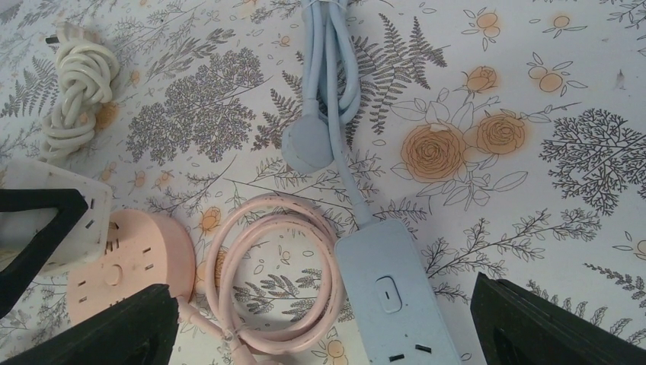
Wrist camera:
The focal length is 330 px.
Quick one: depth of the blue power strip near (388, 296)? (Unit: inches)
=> 6.7
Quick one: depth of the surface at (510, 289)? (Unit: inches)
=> 3.4
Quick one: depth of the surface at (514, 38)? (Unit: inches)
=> 8.3
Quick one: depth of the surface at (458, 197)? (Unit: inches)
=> 7.8
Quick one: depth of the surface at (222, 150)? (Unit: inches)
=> 10.7
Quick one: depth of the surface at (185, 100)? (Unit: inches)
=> 11.9
